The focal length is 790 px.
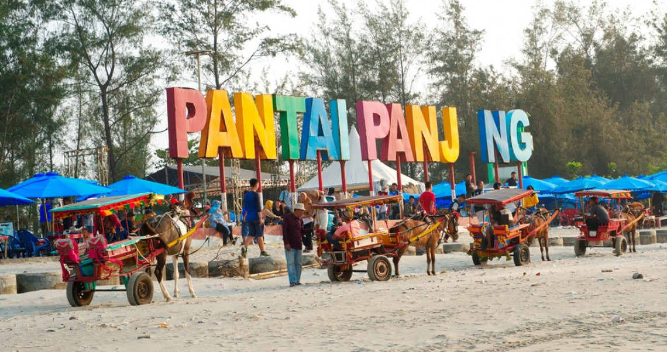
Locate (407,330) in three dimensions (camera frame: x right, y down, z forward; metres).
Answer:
(0.83, 1.73, 8.81)

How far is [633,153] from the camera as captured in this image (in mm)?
58062

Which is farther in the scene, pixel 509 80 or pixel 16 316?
pixel 509 80

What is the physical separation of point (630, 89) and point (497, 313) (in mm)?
61971

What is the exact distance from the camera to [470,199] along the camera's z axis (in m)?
17.2

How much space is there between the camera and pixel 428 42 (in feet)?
190

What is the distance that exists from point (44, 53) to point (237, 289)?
101 ft

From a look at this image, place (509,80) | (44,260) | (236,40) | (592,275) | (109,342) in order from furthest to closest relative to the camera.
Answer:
1. (509,80)
2. (236,40)
3. (44,260)
4. (592,275)
5. (109,342)

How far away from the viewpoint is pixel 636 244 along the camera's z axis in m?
25.0

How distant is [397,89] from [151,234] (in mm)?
46986

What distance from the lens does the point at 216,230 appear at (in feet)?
73.6

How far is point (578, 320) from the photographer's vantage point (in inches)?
351

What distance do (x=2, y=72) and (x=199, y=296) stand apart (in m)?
31.9

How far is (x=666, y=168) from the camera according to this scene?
51625 millimetres

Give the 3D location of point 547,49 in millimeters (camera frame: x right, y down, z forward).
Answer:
(17123, -10115, 62875)

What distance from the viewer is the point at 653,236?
2534cm

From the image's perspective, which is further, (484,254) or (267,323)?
(484,254)

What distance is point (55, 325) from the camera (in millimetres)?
10188

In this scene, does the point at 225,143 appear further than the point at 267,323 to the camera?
Yes

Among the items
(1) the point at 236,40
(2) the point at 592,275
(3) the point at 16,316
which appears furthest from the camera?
(1) the point at 236,40

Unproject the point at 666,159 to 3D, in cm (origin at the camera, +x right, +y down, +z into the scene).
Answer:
(2278, -114, 5394)

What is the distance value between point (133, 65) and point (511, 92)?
96.4 feet

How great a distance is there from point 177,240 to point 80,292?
1.69 m
